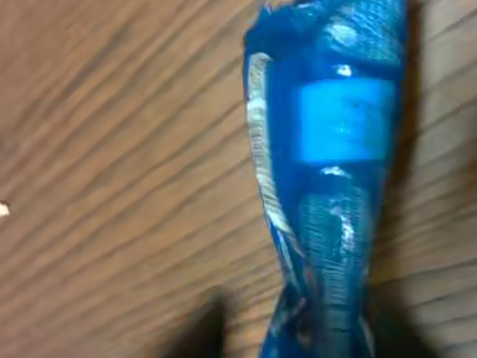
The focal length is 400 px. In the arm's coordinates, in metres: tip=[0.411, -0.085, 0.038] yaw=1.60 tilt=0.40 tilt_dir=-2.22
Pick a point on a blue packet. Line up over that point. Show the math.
Blue packet: pixel (324, 41)
Where the gripper would land: (340, 240)
Error right in the picture ≈ 0.003 m
Error up in the picture ≈ 0.062 m
Picture right, in the arm's axes = (cos(yaw), sin(yaw)) = (cos(1.60), sin(1.60)) = (-0.029, 1.000)
Picture up, in the arm's axes = (-sin(yaw), cos(yaw)) = (-1.000, -0.029)
Move = error right × picture right + error up × picture up = 0.003 × (-0.029, 1.000) + 0.062 × (-1.000, -0.029) = (-0.062, 0.001) m
Goal = tip + move = (0.411, -0.085) + (-0.062, 0.001) = (0.349, -0.084) m
Length of the move = √((-0.062)² + 0.001²) = 0.062 m
Already lined up (within 0.02 m)? 0.062 ≥ 0.02, so no
